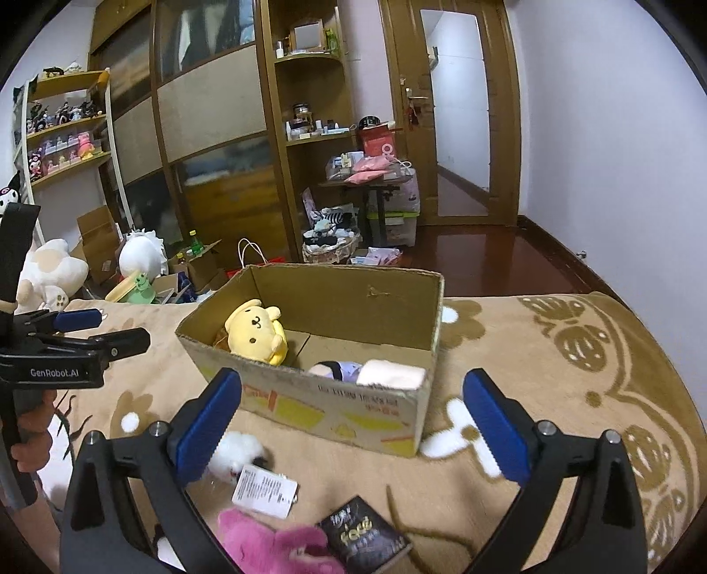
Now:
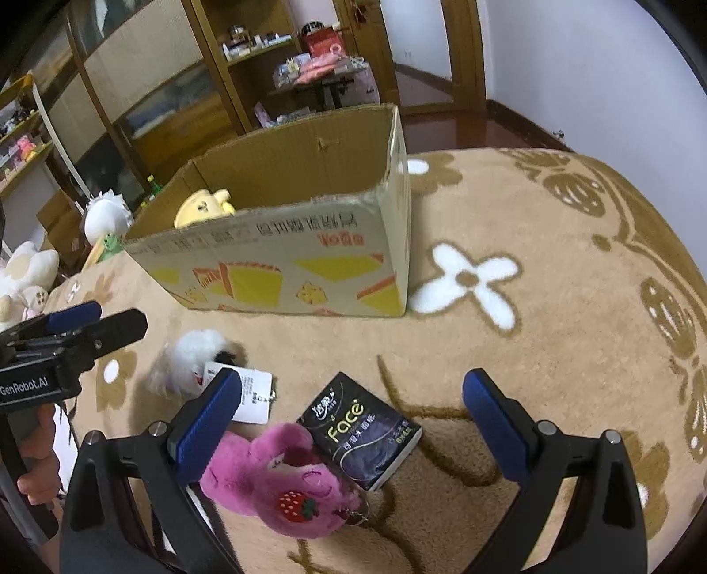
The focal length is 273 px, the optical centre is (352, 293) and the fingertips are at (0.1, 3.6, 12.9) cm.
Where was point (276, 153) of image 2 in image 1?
[330, 288]
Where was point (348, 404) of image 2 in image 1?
[360, 519]
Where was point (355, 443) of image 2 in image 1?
[361, 547]
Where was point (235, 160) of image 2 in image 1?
[291, 281]
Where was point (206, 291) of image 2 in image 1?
[247, 398]
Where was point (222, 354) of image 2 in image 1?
[258, 459]
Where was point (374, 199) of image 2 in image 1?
[416, 396]
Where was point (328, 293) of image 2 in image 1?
[358, 433]
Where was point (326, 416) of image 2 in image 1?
[341, 525]
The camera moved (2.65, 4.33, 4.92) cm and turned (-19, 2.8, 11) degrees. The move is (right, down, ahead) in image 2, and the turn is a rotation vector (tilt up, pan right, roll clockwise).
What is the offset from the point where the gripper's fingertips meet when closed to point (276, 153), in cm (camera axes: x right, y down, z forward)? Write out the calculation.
In image 1: (330, 288)
Lens distortion: too large to triangulate
Estimated depth ≈ 24.6 cm
Right of the camera ≈ -7.8 cm
Down from the camera ≈ -14.4 cm
From the fingertips = (right, down, depth) - fingertips = (-7.8, -14.4, 24.6) - (0.1, 3.6, 12.9) = (-7.9, -18.0, 11.7) cm
Between the fingers? no
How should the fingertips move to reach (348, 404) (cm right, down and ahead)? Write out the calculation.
In image 1: (360, 519)
Lens distortion: too large to triangulate
Estimated depth ≈ 14.9 cm
Right of the camera ≈ -0.2 cm
Down from the camera ≈ 6.4 cm
From the fingertips = (right, down, depth) - fingertips = (-0.2, 6.4, 14.9) - (0.1, 3.6, 12.9) = (-0.3, 2.8, 2.0) cm
Between the fingers? no
